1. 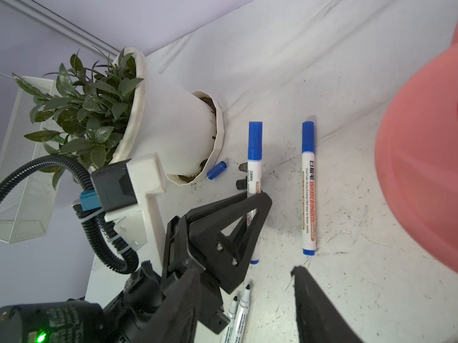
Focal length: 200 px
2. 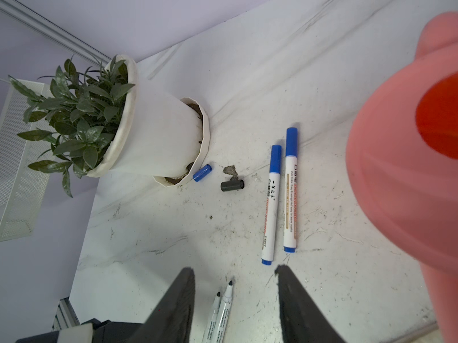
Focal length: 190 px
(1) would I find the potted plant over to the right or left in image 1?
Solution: Left
